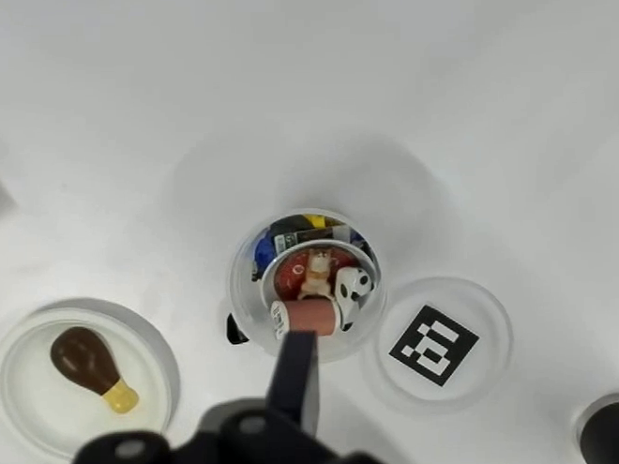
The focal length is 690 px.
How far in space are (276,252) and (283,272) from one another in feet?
0.05

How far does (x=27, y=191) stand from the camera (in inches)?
22.59

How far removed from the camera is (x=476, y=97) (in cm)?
51.4

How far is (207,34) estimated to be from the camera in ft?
1.73

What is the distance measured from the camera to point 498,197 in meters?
0.53

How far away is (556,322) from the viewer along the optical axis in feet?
1.81

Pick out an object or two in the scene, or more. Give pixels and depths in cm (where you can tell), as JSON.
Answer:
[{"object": "black-and-white-labelled lid", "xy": [439, 345], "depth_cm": 56.7}, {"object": "clear bowl", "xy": [249, 302]}]

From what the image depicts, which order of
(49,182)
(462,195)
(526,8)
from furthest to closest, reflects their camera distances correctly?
(49,182) > (462,195) > (526,8)

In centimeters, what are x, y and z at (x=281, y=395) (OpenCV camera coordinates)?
(-0.5, 3.0, 12.8)

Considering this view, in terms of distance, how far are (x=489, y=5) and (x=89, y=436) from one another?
48.8 centimetres

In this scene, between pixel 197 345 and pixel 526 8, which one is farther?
pixel 197 345

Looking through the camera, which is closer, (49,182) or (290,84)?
(290,84)

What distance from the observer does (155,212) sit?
1.860 ft

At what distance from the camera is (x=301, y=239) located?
48.2cm

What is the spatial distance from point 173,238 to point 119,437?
467 millimetres

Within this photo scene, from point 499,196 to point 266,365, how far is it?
24.0cm

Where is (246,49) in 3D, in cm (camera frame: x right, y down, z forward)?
(-4.6, -13.6, 52.6)

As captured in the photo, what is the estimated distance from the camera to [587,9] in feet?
1.60
